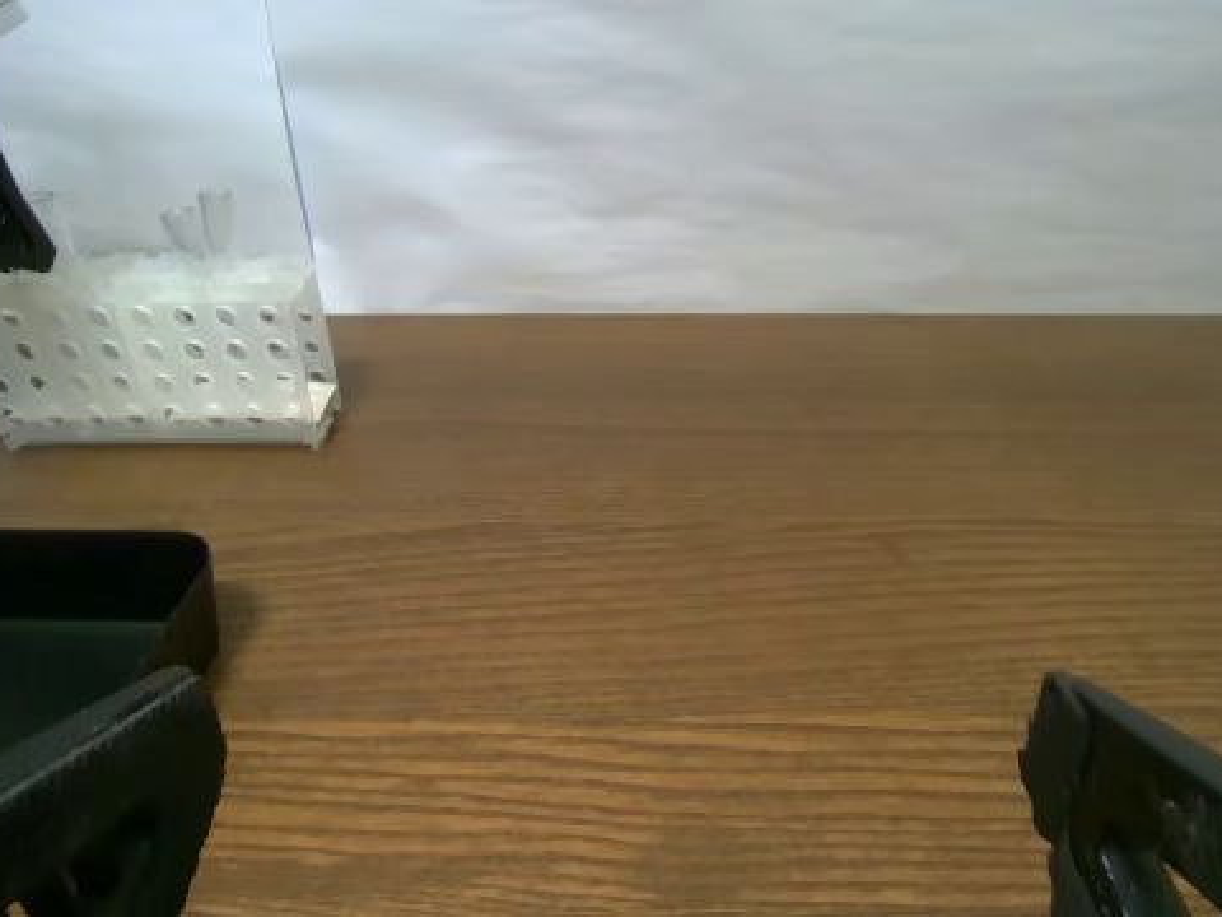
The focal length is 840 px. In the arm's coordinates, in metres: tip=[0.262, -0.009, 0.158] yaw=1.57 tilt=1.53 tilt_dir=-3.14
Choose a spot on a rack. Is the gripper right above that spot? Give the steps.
Rack: pixel (143, 370)
Where the gripper would land: below the picture
Offset right in the picture ≈ -0.266 m
Offset up in the picture ≈ 0.338 m
Picture right, in the arm's axes = (cos(yaw), sin(yaw)) = (cos(1.57), sin(1.57)) = (0.001, 1.000)
Picture up, in the arm's axes = (-sin(yaw), cos(yaw)) = (-1.000, 0.001)
Move = offset right × picture right + offset up × picture up = -0.266 × (0.001, 1.000) + 0.338 × (-1.000, 0.001) = (-0.338, -0.266) m
Target = tip + move = (0.262, -0.009) + (-0.338, -0.266) = (-0.076, -0.275) m
Length of the move = √((-0.338)² + (-0.266)²) = 0.430 m
Lined up (within 0.02 m)? 0.430 ≥ 0.02, so no
